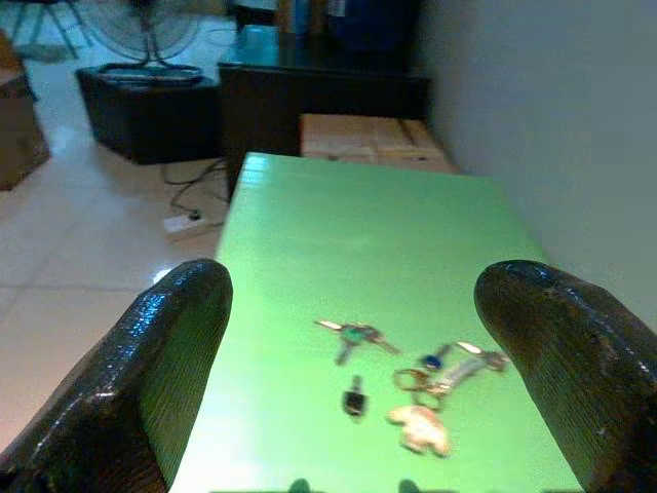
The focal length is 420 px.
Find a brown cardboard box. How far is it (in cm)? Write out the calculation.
Position in the image: (395, 143)
Endpoints: (303, 134), (437, 147)
Apparent size = sqrt((437 - 303)^2 + (147 - 134)^2) = 135 px
True size: about 29.8 cm
Depth = focal length * true size / apparent size = 420 * 29.8 / 135 = 92.7 cm
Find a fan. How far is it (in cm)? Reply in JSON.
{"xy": [124, 26], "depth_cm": 138.7}
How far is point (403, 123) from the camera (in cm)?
100.1
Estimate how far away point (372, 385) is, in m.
0.39
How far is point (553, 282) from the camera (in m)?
0.08
